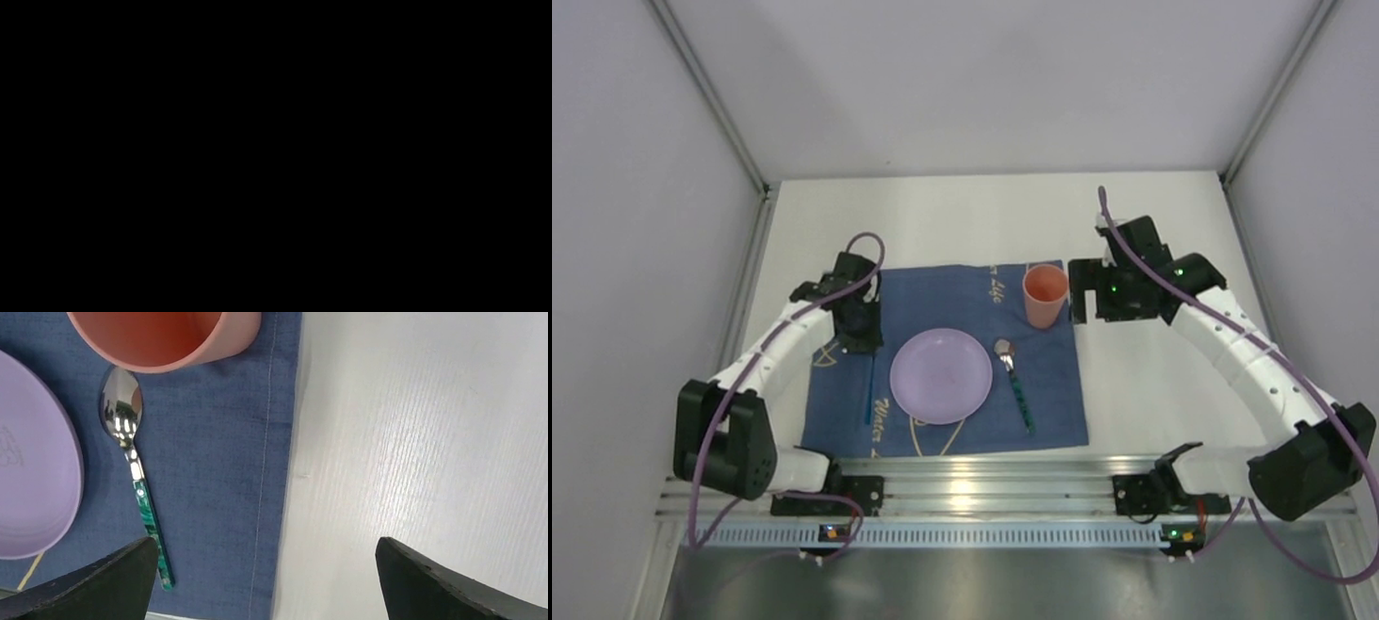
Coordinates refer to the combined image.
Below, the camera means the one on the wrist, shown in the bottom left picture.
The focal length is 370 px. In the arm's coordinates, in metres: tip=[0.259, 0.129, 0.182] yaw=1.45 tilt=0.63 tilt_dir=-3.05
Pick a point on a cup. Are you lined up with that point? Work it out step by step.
Cup: at (153, 312)
Going straight down, the gripper lands at: (298, 466)
Offset right in the picture ≈ -0.094 m
Offset up in the picture ≈ 0.110 m
Picture right, in the arm's axes = (cos(yaw), sin(yaw)) = (cos(1.45), sin(1.45)) = (0.121, 0.993)
Picture up, in the arm's axes = (-sin(yaw), cos(yaw)) = (-0.993, 0.121)
Move = offset right × picture right + offset up × picture up = -0.094 × (0.121, 0.993) + 0.110 × (-0.993, 0.121) = (-0.121, -0.080) m
New position = tip + move = (0.259, 0.129) + (-0.121, -0.080) = (0.138, 0.049) m
Length of the move = √((-0.121)² + (-0.080)²) = 0.145 m
Lined up (within 0.02 m)? 0.145 ≥ 0.02, so no
